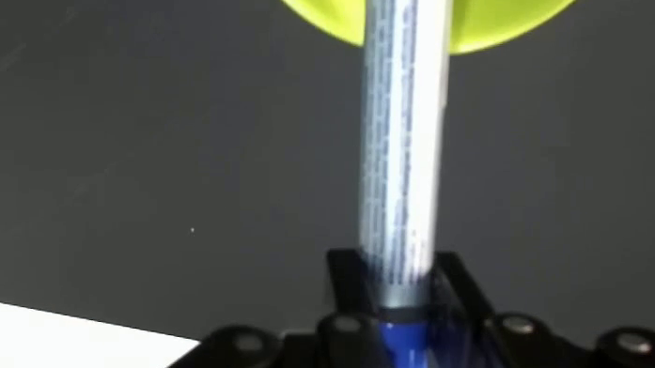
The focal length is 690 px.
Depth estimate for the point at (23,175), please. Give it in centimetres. 39.7 cm.
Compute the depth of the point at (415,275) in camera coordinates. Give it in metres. 0.160 m.
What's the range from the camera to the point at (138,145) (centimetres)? 36.1 cm.
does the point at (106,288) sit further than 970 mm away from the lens No.
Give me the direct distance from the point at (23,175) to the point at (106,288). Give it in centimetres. 11.0 cm.
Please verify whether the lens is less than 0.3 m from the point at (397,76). Yes.
